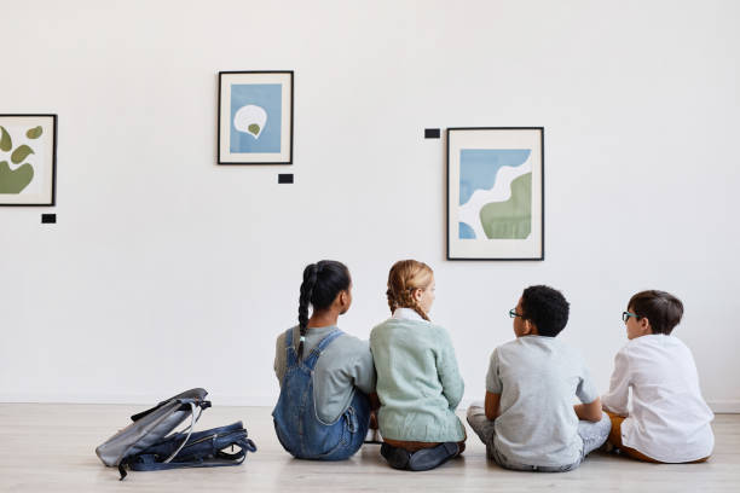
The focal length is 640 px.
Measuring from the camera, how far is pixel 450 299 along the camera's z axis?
4.11 m

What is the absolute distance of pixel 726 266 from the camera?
4.04 m

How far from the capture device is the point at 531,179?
13.4 feet

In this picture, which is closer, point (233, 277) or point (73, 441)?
point (73, 441)

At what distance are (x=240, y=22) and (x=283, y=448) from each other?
112 inches

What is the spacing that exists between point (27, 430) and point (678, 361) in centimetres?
310

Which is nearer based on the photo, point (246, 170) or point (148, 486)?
point (148, 486)

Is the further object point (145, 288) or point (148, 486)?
point (145, 288)

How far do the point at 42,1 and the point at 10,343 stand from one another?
2.34 metres

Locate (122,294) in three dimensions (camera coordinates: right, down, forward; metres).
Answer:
(-1.64, 0.32, 4.21)

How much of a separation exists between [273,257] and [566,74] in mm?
2254

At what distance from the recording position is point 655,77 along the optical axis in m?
4.11

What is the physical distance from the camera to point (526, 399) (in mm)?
2387

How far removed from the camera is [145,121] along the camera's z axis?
4281 mm

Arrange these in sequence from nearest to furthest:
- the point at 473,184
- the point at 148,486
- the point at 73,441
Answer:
the point at 148,486 → the point at 73,441 → the point at 473,184

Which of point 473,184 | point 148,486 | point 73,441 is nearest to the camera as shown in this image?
point 148,486

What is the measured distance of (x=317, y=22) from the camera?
167 inches

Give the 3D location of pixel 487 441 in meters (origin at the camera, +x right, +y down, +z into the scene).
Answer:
(0.48, 0.80, 2.60)

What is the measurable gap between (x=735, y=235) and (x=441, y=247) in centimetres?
186

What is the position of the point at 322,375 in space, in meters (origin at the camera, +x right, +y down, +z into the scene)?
(-0.19, 0.50, 2.50)

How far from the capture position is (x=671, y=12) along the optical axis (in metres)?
4.12

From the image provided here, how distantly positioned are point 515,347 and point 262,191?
2.28 meters

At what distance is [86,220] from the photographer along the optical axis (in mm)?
4258
